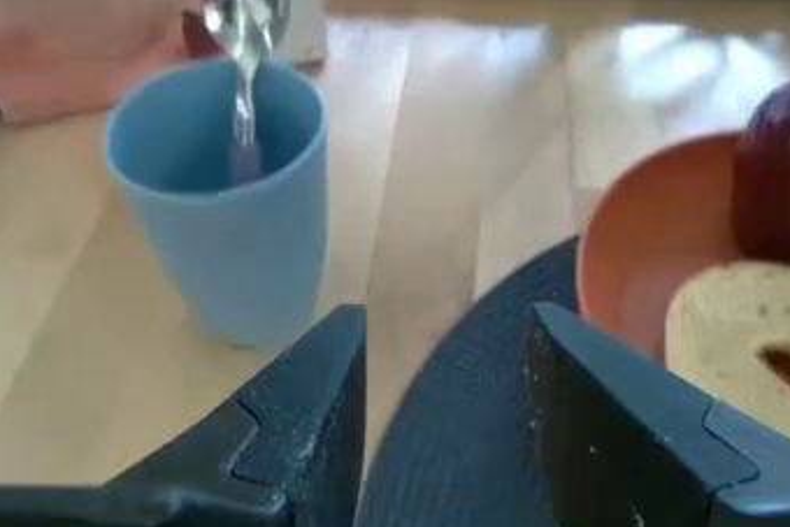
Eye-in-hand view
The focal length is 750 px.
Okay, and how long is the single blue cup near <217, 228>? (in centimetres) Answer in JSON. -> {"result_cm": 10.9}
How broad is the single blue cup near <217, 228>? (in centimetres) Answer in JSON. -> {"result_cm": 6.8}
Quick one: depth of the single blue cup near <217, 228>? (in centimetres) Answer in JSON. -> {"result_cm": 24.9}
